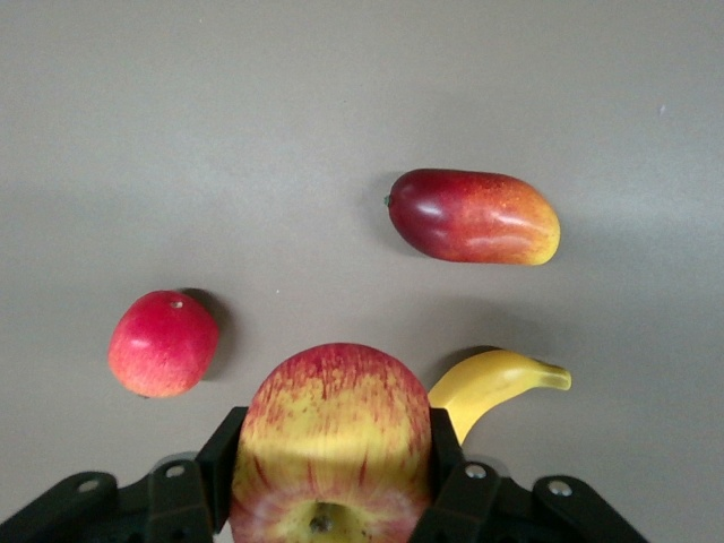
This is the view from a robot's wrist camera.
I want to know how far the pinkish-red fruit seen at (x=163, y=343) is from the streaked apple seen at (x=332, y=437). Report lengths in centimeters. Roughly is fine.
around 23 cm
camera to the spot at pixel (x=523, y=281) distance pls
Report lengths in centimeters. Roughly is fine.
around 34 cm
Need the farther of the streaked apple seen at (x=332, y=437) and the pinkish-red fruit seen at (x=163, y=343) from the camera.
the pinkish-red fruit
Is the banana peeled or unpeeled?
The banana is unpeeled.
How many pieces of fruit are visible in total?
There are four pieces of fruit visible.
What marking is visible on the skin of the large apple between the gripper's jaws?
Red streaks over yellow
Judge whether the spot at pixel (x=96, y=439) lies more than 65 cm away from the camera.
no
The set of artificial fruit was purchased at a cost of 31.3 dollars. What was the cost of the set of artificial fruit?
31.3 dollars
